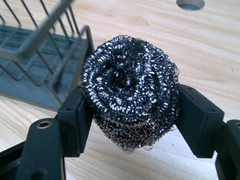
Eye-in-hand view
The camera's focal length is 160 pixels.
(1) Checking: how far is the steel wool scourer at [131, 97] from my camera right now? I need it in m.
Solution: approximately 0.080 m
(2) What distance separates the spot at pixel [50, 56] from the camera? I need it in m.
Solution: approximately 0.197 m
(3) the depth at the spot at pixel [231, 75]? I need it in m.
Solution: approximately 0.208 m
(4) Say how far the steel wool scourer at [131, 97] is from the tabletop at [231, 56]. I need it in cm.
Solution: approximately 21.2 cm
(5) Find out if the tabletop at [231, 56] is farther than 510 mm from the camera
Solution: nope
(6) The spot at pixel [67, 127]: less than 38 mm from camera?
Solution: nope
